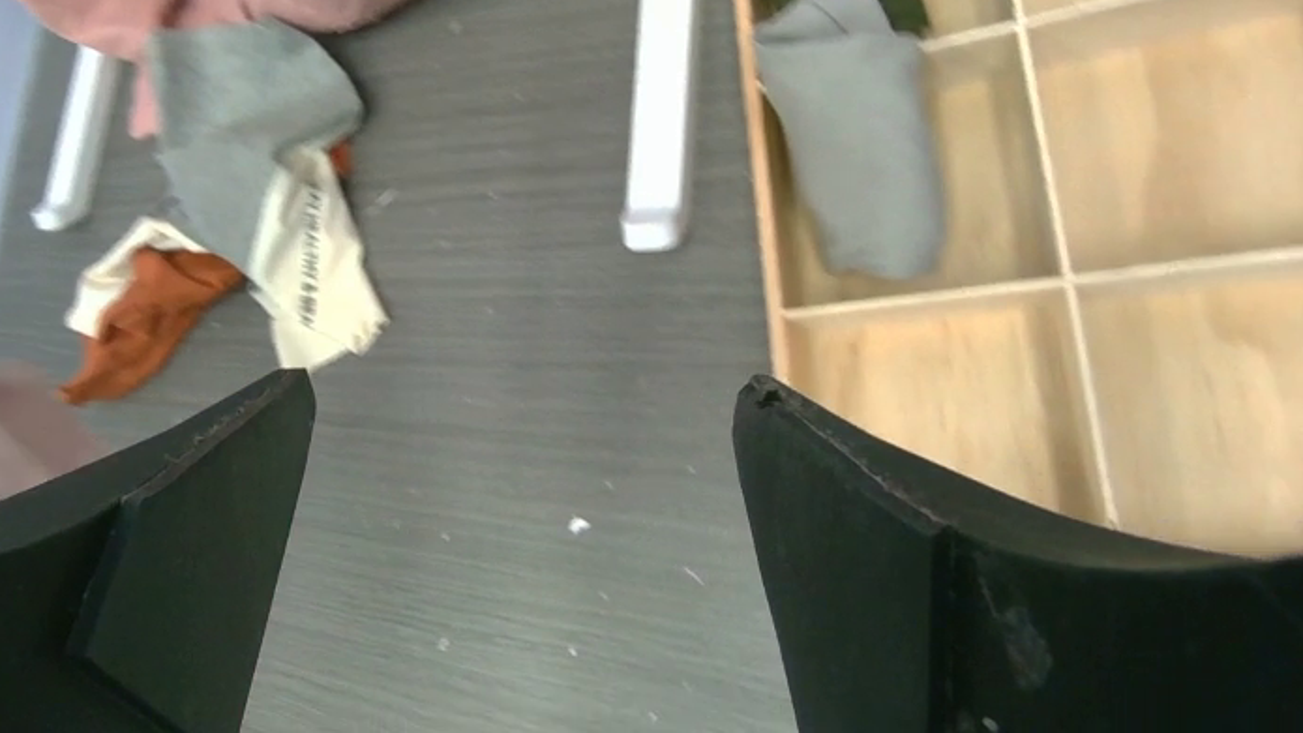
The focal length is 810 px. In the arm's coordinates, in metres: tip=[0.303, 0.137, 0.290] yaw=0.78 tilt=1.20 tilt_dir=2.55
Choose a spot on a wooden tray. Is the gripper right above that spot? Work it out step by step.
Wooden tray: pixel (1189, 450)
Where the gripper would land: (785, 472)
Offset right in the picture ~ 0.156 m
Offset up in the picture ~ 0.003 m
Picture right, in the arm's axes = (cos(yaw), sin(yaw)) = (cos(0.78), sin(0.78)) = (0.711, 0.703)
Picture up, in the arm's axes = (-sin(yaw), cos(yaw)) = (-0.703, 0.711)
Move = offset right * picture right + offset up * picture up = 0.156 * (0.711, 0.703) + 0.003 * (-0.703, 0.711) = (0.109, 0.112) m
New position = tip + move = (0.303, 0.137) + (0.109, 0.112) = (0.412, 0.249) m
Distance to move = sqrt(0.109**2 + 0.112**2) = 0.156 m
Lined up (within 0.02 m)? 0.156 >= 0.02, so no
